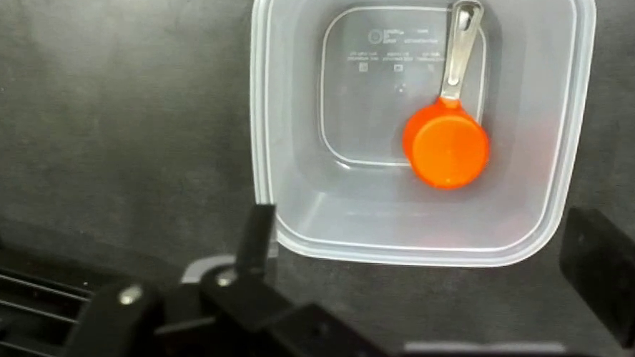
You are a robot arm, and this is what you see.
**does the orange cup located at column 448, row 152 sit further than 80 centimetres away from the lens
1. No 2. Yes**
1

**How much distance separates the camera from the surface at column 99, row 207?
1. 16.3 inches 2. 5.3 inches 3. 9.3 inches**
1

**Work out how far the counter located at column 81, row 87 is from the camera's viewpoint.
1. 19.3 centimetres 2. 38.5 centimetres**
2

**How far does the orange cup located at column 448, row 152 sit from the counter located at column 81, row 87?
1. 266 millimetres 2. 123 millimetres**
1

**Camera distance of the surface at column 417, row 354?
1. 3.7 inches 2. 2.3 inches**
1

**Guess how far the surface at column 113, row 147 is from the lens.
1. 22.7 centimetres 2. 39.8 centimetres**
2

